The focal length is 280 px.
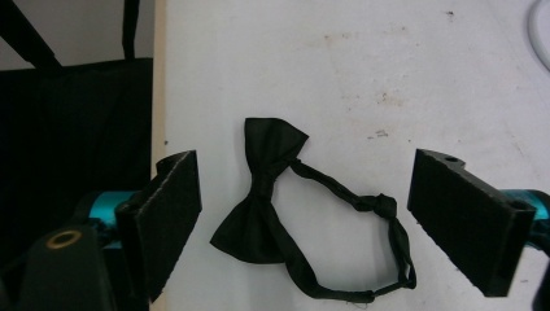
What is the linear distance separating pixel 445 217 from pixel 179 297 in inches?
6.30

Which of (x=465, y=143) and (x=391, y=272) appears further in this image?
(x=465, y=143)

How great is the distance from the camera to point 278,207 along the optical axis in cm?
19.4

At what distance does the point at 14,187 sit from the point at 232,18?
28.9cm

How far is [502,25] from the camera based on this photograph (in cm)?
25.4

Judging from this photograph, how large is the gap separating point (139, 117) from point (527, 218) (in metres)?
0.392

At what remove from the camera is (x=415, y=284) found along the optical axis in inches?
6.82

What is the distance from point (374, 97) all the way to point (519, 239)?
0.571ft

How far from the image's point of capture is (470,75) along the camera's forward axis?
23.4 cm

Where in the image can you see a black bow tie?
[262,195]

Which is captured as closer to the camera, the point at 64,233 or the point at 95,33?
the point at 64,233

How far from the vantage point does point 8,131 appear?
0.318 m

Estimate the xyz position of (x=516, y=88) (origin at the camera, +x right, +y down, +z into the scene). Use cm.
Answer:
(19.8, -5.4, 22.9)

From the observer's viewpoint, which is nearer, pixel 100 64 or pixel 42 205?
pixel 42 205

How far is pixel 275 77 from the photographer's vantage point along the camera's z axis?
0.764 ft

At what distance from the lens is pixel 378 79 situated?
0.761 feet

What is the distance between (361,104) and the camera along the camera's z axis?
0.224 metres

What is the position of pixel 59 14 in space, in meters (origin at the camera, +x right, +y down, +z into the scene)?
(-0.799, -0.518, 1.035)
